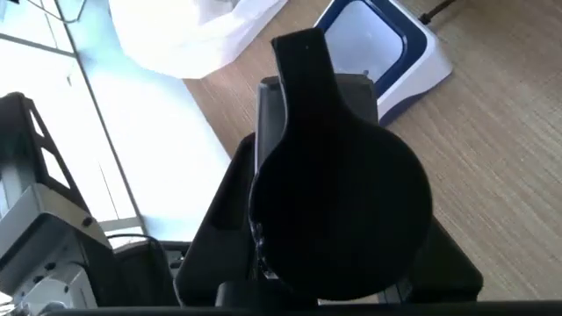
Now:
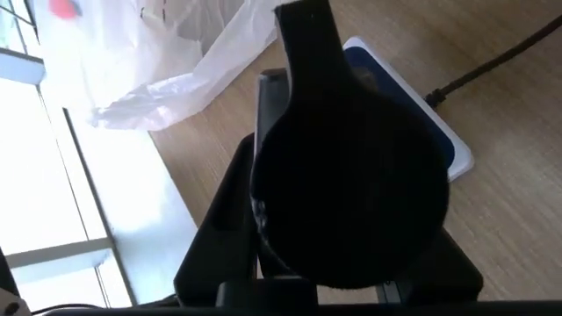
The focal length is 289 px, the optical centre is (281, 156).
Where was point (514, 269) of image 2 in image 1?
[483, 148]
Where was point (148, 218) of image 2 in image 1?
[173, 196]
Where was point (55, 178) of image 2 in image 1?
[87, 162]
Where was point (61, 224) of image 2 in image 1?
[93, 203]
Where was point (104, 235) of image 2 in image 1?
[133, 214]
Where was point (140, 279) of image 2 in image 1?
hidden
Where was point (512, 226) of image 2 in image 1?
[483, 115]
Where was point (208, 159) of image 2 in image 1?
[240, 101]
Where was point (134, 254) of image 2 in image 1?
[161, 230]
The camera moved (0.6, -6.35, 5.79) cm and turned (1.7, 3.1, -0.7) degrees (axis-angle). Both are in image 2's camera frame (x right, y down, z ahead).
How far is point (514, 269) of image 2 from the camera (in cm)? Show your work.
Same point in image 1: (483, 148)
Lens distortion: small
With the camera's turn undone = (483, 148) rotated by (-1.7, -3.1, 0.7) degrees = (461, 159)
Parallax in y = 159 − 269 = -110 px
Pixels from centre = 159 − 156 = 3 px
Depth = (focal length × move down − pixels from centre × move ahead) ÷ parallax = (289 × (-6.35) − 3 × 5.79) ÷ (-110) = (-1835.15 − 17.37) ÷ (-110) = -1852.52 ÷ (-110) = 16.8 cm
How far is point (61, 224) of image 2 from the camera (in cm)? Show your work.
Same point in image 1: (93, 203)
Lens distortion: small
With the camera's turn undone = (93, 203) rotated by (-1.7, -3.1, 0.7) degrees = (68, 211)
Parallax in y = 211 − 224 = -13 px
Pixels from centre = 211 − 156 = 55 px
Depth = (focal length × move down − pixels from centre × move ahead) ÷ parallax = (289 × (-6.35) − 55 × 5.79) ÷ (-13) = (-1835.15 − 318.45) ÷ (-13) = -2153.6 ÷ (-13) = 165.7 cm
